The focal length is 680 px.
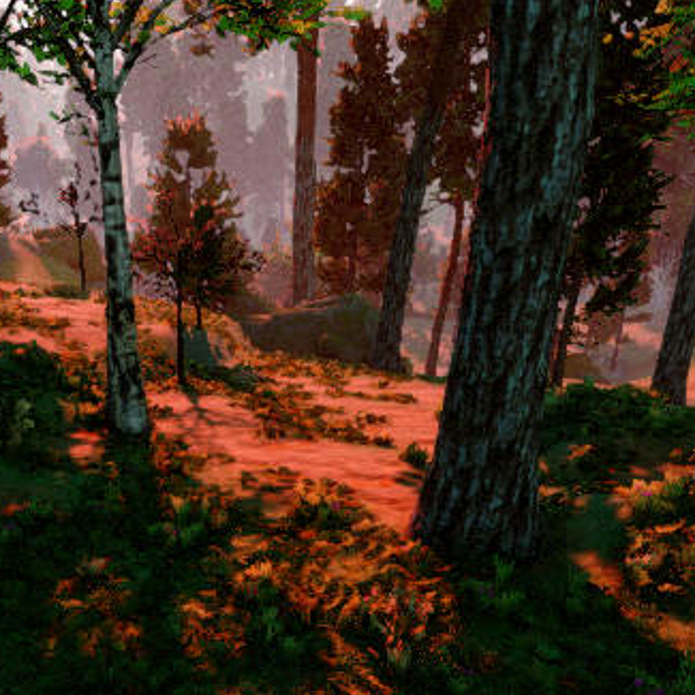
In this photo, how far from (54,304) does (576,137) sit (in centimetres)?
1656

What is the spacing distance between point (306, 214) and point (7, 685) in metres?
40.5

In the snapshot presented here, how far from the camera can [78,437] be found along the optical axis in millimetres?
10464

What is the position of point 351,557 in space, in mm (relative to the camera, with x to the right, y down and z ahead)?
(35, 2250, 7162)

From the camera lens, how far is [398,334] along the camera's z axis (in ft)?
74.1

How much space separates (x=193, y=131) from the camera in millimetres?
48587

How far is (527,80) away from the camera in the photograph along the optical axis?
6.52 m

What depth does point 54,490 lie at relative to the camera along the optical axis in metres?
8.29

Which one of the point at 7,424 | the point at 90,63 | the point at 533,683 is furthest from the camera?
the point at 90,63

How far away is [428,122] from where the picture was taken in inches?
841

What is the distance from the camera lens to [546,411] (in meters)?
13.2

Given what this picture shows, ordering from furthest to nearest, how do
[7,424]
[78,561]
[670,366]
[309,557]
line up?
1. [670,366]
2. [7,424]
3. [309,557]
4. [78,561]

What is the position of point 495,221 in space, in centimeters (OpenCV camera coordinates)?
(125, -107, 679)

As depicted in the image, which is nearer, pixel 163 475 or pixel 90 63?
pixel 163 475

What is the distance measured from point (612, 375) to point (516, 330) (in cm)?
7744

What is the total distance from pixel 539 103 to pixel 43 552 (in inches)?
246

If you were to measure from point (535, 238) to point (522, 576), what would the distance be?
3.27 meters

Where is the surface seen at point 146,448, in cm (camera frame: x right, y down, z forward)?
(-315, 157, 1024)

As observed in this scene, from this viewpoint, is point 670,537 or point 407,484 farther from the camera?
point 407,484

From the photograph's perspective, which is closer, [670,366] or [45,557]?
[45,557]

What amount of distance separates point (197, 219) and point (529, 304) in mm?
14515

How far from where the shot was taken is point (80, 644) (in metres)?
5.21

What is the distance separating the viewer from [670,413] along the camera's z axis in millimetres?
11902
